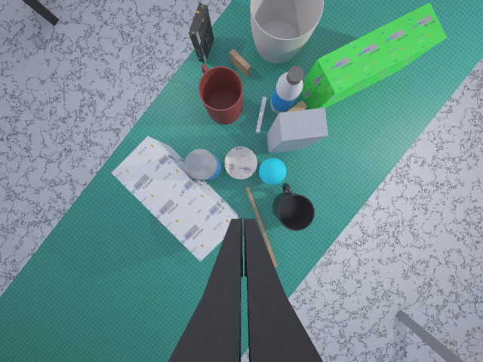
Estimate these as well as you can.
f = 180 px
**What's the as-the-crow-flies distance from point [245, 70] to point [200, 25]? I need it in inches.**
5.2 inches

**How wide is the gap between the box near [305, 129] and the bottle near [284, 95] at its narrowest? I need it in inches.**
2.0 inches

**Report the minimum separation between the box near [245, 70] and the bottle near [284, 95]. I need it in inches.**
3.3 inches

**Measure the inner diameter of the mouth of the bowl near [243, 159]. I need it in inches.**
3.1 inches

